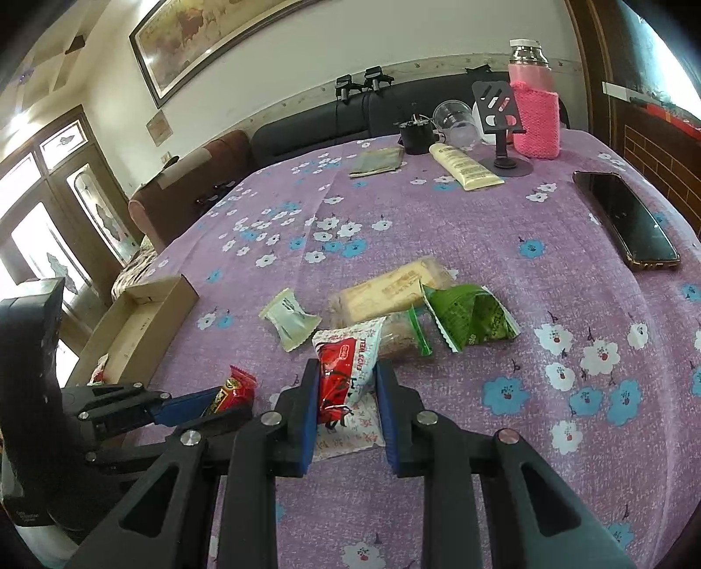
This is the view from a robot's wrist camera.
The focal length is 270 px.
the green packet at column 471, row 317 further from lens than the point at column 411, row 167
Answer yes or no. No.
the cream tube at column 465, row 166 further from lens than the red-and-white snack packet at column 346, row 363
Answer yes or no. Yes.
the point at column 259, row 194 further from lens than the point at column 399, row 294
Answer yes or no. Yes.
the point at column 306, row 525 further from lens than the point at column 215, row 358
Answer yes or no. No.
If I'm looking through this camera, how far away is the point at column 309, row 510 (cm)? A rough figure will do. 11 cm.
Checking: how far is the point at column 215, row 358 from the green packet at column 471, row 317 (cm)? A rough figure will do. 20 cm.
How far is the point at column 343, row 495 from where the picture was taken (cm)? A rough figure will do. 11 cm.
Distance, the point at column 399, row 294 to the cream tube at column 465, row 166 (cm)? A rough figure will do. 21 cm.
